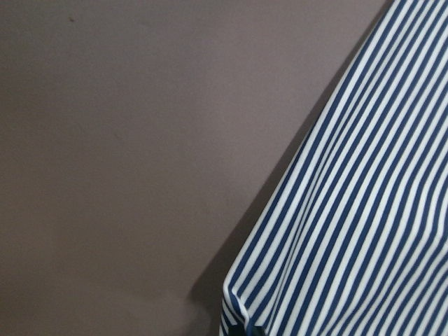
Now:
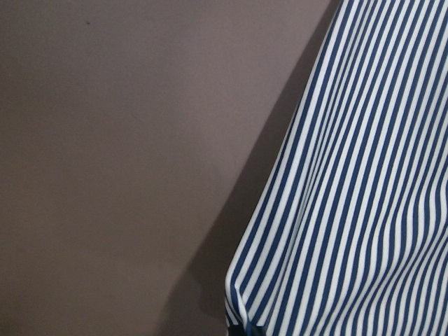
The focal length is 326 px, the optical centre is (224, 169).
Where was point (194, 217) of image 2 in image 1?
[174, 259]
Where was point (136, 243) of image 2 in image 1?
[101, 286]
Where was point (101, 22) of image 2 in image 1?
[87, 21]
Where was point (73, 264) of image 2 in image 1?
[23, 304]
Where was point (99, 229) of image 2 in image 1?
[59, 265]
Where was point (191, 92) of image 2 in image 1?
[184, 111]
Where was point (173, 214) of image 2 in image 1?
[148, 254]
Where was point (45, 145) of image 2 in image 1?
[5, 159]
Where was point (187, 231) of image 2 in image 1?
[164, 275]
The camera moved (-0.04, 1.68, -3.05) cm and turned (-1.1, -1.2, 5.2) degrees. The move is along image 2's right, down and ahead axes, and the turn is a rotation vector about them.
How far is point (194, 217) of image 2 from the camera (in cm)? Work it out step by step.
In image 1: (174, 259)
Lens distortion: small
Without the rotation = (174, 259) rotated by (1.1, 1.2, -5.2) degrees = (189, 256)
Shift in y = 256 - 217 = 39 px
Pixels from centre = 256 - 169 = 87 px
Depth = (focal length * move down - pixels from centre * move ahead) / shift = (326 * 1.68 - 87 * (-3.05)) / 39 = (547.68 - (-265.35)) / 39 = 813.03 / 39 = 20.8 cm
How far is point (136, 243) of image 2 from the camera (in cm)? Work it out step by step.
In image 1: (101, 286)
Lens distortion: small
Without the rotation = (101, 286) rotated by (1.1, 1.2, -5.2) degrees = (120, 288)
Shift in y = 288 - 243 = 45 px
Pixels from centre = 288 - 169 = 119 px
Depth = (focal length * move down - pixels from centre * move ahead) / shift = (326 * 1.68 - 119 * (-3.05)) / 45 = (547.68 - (-362.95)) / 45 = 910.63 / 45 = 20.2 cm
